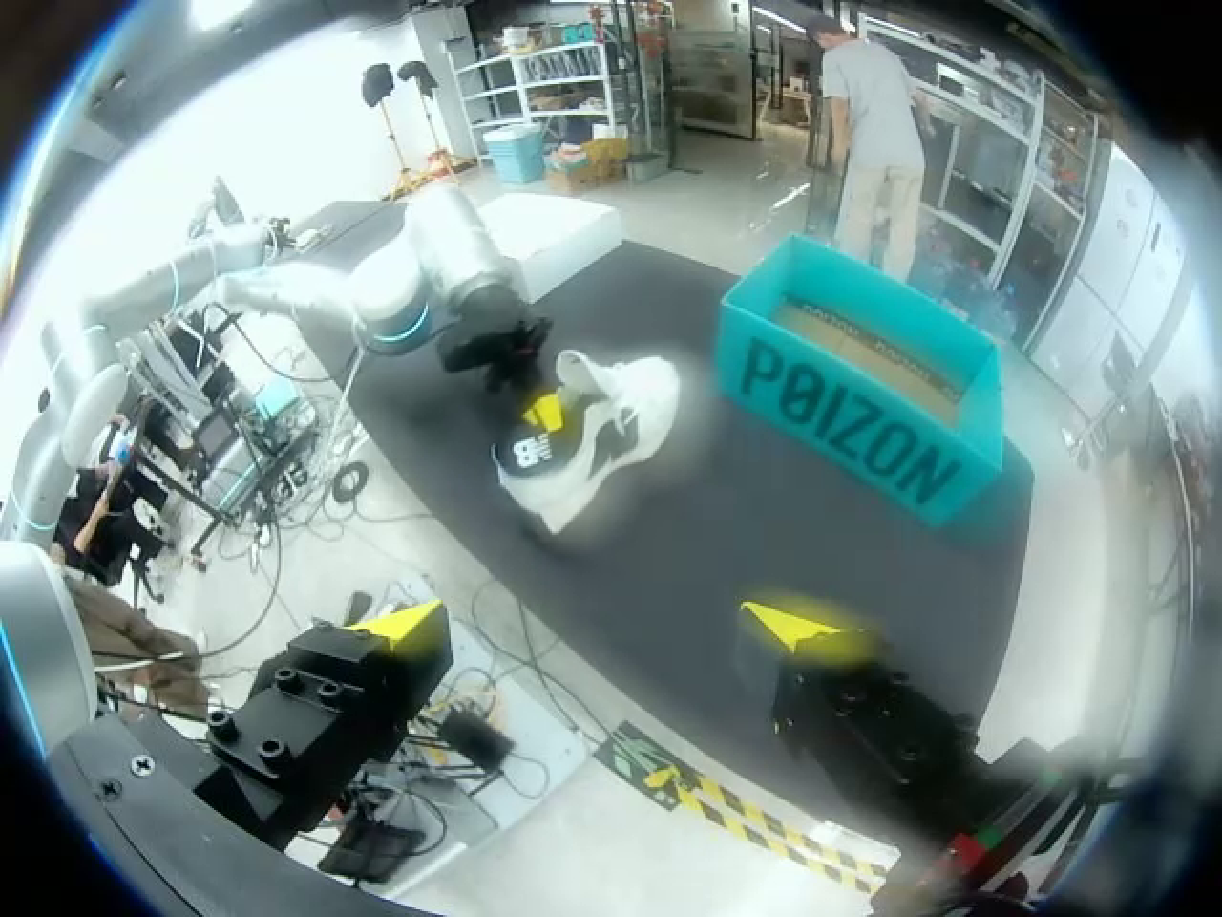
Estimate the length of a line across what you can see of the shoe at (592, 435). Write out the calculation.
Actual size ≈ 14.2 cm
Edge pixels: (538, 397), (632, 463)
Apparent size = √((632 − 538)² + (463 − 397)²) = 115 px
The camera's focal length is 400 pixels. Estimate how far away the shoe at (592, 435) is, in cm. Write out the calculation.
Depth = focal length × actual size ÷ apparent size = 400 × 14.2 ÷ 115 = 49.4 cm
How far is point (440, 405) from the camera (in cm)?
62.5
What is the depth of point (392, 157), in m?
3.220
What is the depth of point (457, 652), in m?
1.014
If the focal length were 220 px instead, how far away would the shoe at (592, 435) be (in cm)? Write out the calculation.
Depth = focal length × actual size ÷ apparent size = 220 × 14.2 ÷ 115 = 27.2 cm
